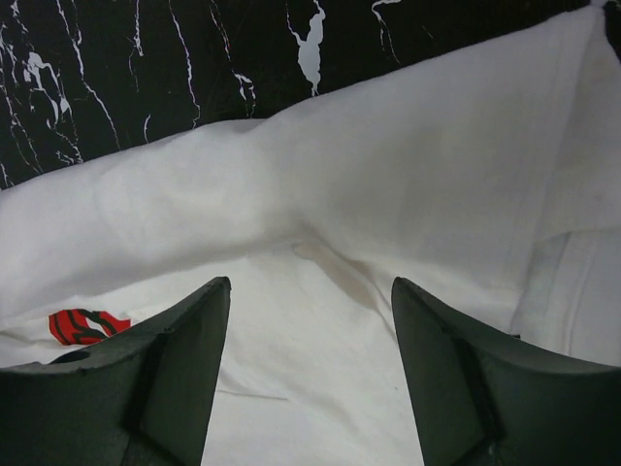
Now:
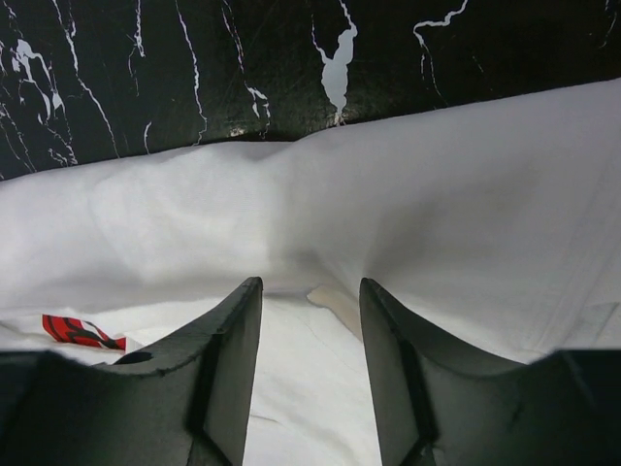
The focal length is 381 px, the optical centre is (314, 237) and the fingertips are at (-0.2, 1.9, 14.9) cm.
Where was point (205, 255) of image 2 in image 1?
[201, 229]
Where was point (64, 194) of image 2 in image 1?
[70, 190]
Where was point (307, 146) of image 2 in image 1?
[286, 115]
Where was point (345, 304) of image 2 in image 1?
[330, 258]
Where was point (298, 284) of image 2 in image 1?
[285, 241]
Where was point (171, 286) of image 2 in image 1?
[171, 263]
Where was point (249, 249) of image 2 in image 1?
[241, 216]
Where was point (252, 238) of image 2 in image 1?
[243, 205]
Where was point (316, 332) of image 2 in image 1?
[307, 291]
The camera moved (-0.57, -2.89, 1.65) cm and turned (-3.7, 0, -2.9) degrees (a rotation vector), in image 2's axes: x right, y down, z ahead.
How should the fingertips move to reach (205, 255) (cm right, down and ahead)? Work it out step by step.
Same point in image 1: (201, 229)
Lens distortion: small
Corrected for the turn = (201, 229) rotated by (3.7, 0, 2.9) degrees = (202, 199)
Disparity in y = 199 - 255 = -56 px
Pixels from centre = 199 - 237 = -38 px
Depth = (focal length · move down - pixels from centre · move ahead) / disparity = (381 · (-2.89) - (-38) · 1.65) / (-56) = (-1101.09 - (-62.7)) / (-56) = -1038.39 / (-56) = 18.5 cm
Right of the camera = (x - centre x) · depth / focal length = (205 - 314) · 18.5 / 381 = -5.3 cm
Down from the camera = (y - centre y) · depth / focal length = (255 - 237) · 18.5 / 381 = 0.9 cm
From the fingertips = (right, down, depth) - fingertips = (-5.3, 0.9, 18.5) - (-0.2, 1.9, 14.9) = (-5.1, -1.0, 3.6) cm
Is that point where the fingertips would close? no
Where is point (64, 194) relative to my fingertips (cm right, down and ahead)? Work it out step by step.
Same point in image 1: (70, 190)
Lens distortion: small
Corrected for the turn = (70, 190) rotated by (3.7, 0, 2.9) degrees = (71, 152)
Disparity in y = 152 - 194 = -42 px
Pixels from centre = 152 - 237 = -85 px
Depth = (focal length · move down - pixels from centre · move ahead) / disparity = (381 · (-2.89) - (-85) · 1.65) / (-42) = (-1101.09 - (-140.25)) / (-42) = -960.84 / (-42) = 22.9 cm
Right of the camera ≈ -15.2 cm
Down from the camera ≈ -2.6 cm
From the fingertips = (right, down, depth) - fingertips = (-15.2, -2.6, 22.9) - (-0.2, 1.9, 14.9) = (-15.0, -4.5, 8.0) cm
Is that point where the fingertips would close? no
